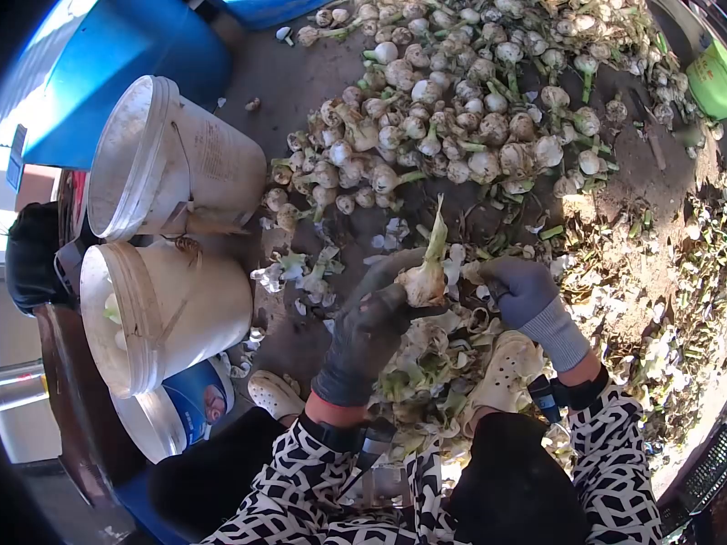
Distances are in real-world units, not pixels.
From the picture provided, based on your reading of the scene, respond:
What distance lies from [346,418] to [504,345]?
336mm

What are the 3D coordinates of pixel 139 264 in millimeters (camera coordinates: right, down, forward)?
(-386, -11, 366)

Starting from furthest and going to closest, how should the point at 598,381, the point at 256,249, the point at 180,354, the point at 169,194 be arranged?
the point at 256,249 > the point at 180,354 > the point at 169,194 > the point at 598,381

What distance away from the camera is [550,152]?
383 millimetres

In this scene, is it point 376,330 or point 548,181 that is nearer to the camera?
point 376,330

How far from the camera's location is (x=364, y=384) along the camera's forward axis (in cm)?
27.9

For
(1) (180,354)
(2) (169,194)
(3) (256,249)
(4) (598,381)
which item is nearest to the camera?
(4) (598,381)

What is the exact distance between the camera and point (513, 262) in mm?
281

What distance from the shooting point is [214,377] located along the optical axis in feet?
2.140

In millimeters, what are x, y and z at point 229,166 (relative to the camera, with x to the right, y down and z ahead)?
(-274, -209, 491)

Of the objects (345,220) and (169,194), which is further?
(345,220)

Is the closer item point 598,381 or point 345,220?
point 598,381

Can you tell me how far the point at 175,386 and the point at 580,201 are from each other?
97.7 centimetres

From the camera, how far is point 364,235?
0.576 meters

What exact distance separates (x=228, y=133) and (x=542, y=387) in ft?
2.295

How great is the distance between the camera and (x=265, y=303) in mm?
648

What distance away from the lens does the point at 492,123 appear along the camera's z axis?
1.343ft

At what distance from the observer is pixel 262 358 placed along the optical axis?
0.660 meters

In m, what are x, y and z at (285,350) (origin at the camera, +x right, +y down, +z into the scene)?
(-0.193, 0.189, 0.648)

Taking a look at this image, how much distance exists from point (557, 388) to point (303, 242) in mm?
546

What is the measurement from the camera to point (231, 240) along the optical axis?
0.573 m

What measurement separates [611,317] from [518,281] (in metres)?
0.421

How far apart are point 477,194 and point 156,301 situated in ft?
2.015
